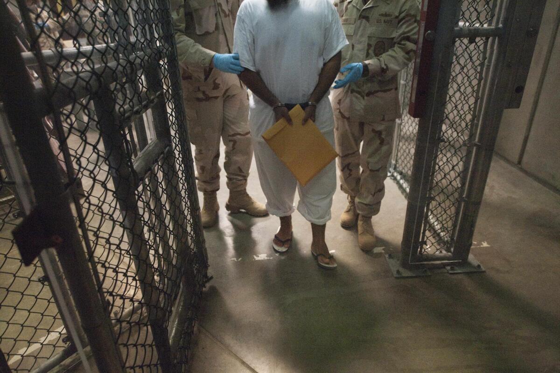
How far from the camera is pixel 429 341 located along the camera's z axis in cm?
163

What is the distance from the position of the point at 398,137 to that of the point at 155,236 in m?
2.32

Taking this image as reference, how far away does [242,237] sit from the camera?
8.02 ft

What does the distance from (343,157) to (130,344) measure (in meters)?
1.54

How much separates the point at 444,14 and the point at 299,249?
147 cm

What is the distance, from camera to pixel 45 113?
76 cm

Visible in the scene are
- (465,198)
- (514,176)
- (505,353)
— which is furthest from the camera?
(514,176)

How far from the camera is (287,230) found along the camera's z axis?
7.46ft

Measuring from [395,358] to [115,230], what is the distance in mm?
2019

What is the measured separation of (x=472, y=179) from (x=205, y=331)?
1507mm

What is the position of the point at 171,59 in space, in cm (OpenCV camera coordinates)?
(-46, -54, 157)

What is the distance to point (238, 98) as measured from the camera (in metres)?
2.36

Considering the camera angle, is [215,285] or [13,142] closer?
[13,142]

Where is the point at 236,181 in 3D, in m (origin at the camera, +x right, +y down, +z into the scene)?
(-0.31, -0.04, 2.57)

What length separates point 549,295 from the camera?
1839 millimetres

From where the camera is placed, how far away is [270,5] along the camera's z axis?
1676mm

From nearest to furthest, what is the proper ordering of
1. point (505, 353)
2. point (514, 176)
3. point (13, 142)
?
point (13, 142) → point (505, 353) → point (514, 176)

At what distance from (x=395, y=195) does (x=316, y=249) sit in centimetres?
103

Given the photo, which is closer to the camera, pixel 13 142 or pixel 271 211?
pixel 13 142

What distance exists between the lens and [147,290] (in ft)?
4.04

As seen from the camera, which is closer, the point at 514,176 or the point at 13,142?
the point at 13,142

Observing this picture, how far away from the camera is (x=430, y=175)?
1.81 m

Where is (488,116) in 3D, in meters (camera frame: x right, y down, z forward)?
(0.97, -0.33, 1.71)
